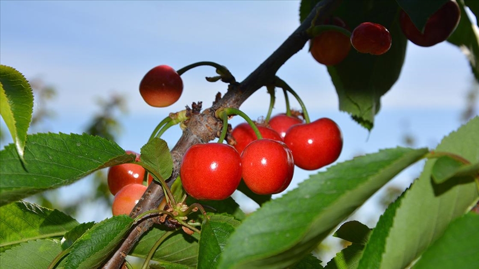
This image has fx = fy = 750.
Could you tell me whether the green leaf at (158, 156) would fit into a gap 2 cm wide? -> yes
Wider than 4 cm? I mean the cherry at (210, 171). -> no
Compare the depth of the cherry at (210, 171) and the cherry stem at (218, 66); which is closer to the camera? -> the cherry
